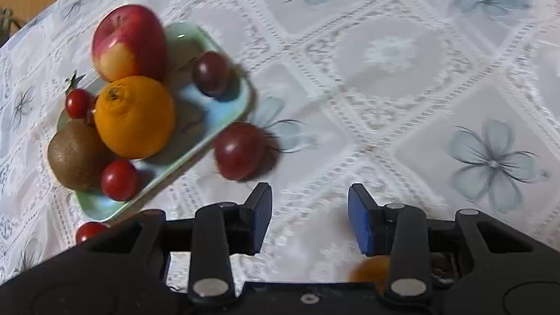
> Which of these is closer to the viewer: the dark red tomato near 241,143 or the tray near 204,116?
dark red tomato
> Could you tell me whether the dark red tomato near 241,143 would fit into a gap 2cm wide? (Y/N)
N
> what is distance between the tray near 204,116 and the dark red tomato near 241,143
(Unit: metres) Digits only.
0.067
